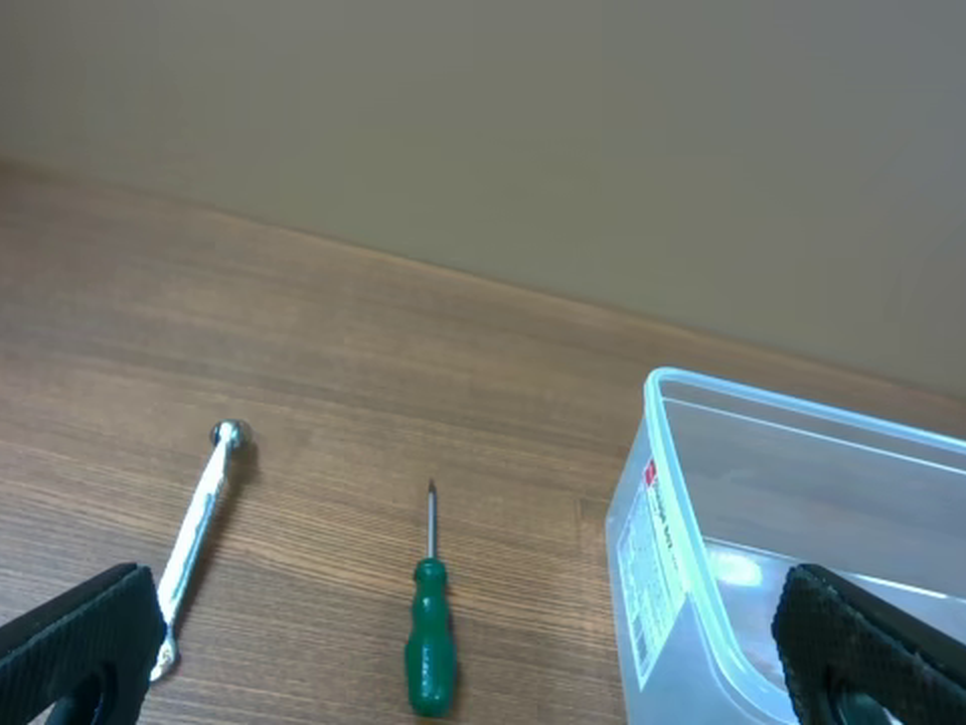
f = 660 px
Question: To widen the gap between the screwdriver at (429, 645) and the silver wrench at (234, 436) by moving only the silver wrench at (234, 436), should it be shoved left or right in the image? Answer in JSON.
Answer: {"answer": "left"}

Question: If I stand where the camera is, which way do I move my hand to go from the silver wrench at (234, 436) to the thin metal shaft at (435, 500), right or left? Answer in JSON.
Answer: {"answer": "right"}

